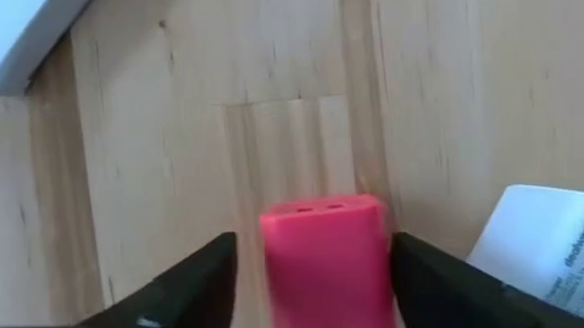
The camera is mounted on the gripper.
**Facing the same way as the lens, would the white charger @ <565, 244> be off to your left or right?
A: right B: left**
A

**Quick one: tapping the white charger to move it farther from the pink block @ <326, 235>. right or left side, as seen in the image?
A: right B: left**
B

